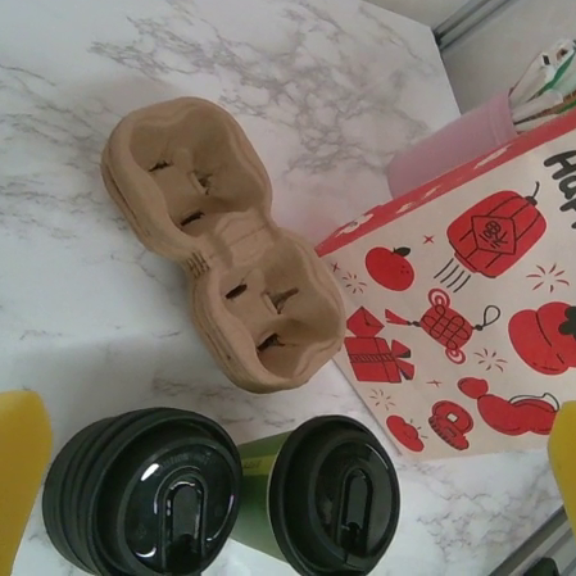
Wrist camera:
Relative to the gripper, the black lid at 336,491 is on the right.
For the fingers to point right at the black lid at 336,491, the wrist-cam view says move down.
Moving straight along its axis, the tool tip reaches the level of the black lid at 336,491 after 0.106 meters.
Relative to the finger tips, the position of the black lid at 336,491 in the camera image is lower.
